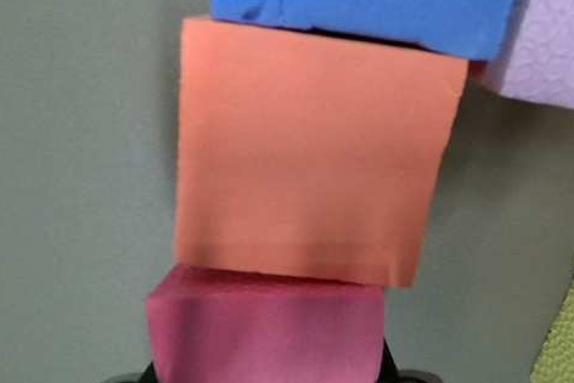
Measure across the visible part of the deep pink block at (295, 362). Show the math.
Physical size ≈ 5.7 cm
Edges: (155, 362), (380, 362)
Apparent size = 380 - 155 = 225 px
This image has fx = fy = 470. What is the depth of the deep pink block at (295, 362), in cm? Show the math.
Depth = focal length · physical size / apparent size = 470 · 5.7 / 225 = 11.9 cm
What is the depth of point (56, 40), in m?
0.158
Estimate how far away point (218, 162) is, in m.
0.103
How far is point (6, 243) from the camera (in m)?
0.186
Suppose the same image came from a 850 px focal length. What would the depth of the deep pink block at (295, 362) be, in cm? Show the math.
Depth = focal length · physical size / apparent size = 850 · 5.7 / 225 = 21.5 cm
